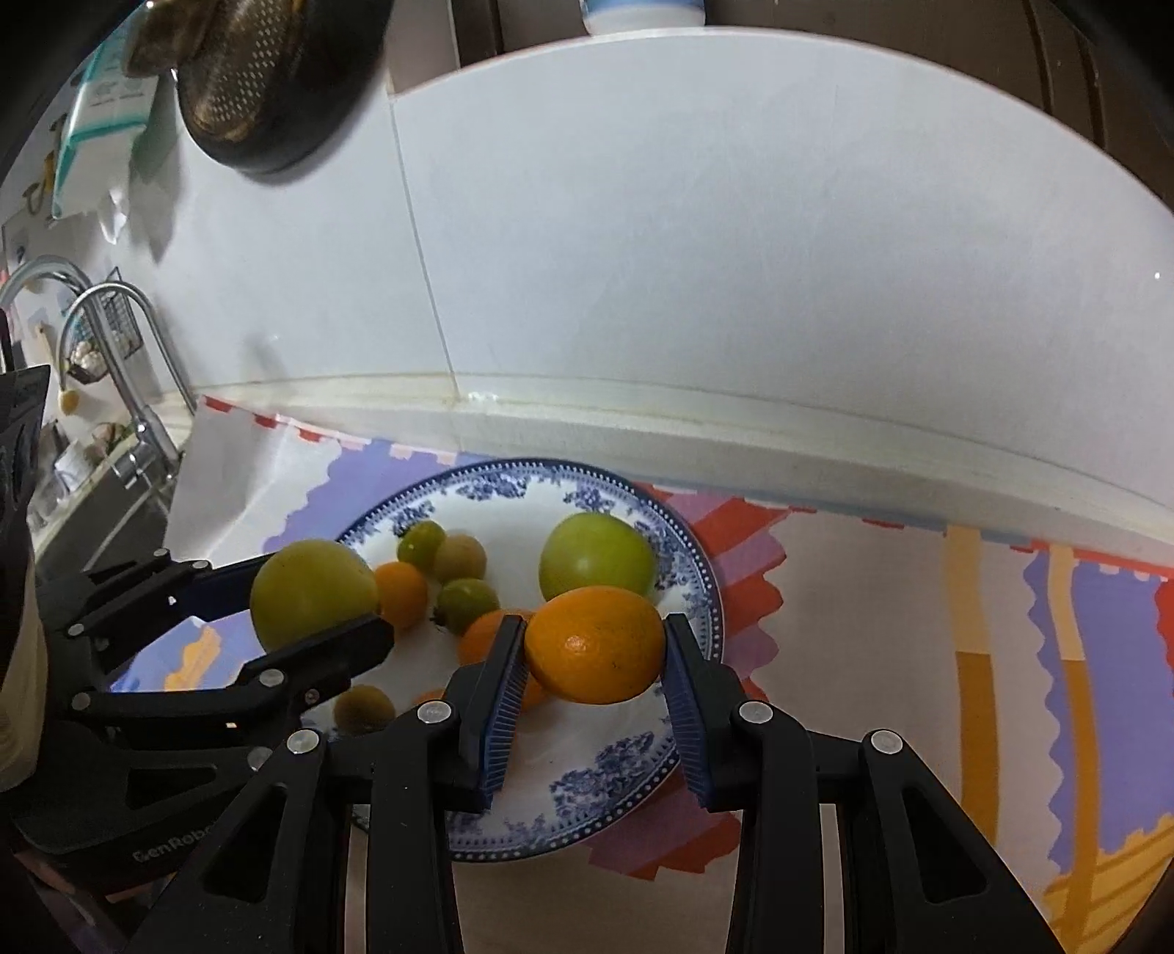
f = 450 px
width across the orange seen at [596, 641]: 3 cm
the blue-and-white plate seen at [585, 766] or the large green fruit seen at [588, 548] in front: the blue-and-white plate
